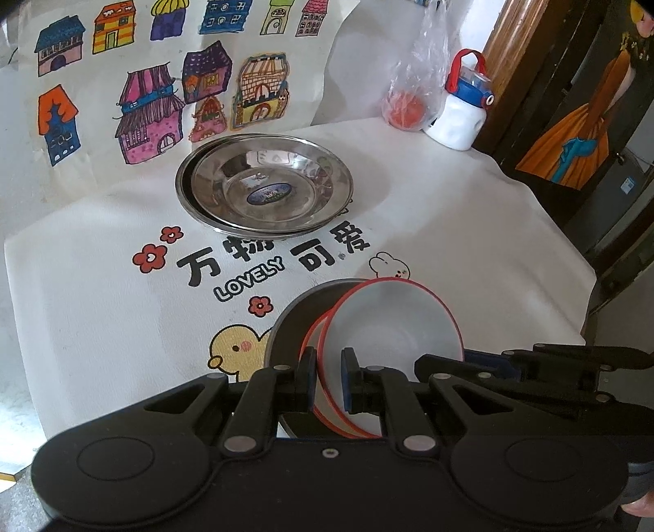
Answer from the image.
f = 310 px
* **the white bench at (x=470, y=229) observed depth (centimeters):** 36
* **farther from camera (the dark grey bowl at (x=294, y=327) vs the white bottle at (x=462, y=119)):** white bottle
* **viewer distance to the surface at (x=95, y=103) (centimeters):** 18
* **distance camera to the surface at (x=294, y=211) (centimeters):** 28
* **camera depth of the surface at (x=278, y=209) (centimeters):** 28
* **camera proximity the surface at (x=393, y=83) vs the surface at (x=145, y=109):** surface at (x=145, y=109)
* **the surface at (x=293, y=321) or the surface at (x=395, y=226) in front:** surface at (x=293, y=321)
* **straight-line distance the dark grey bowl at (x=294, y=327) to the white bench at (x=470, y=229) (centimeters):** 29
